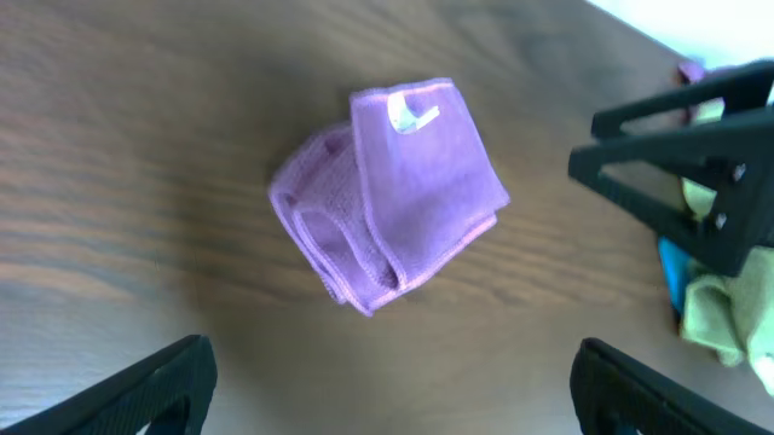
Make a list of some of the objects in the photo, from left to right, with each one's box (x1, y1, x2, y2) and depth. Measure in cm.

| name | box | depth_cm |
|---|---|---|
| purple folded cloth | [270, 79, 509, 315] | 22.4 |
| green cloth | [680, 105, 774, 395] | 42.7 |

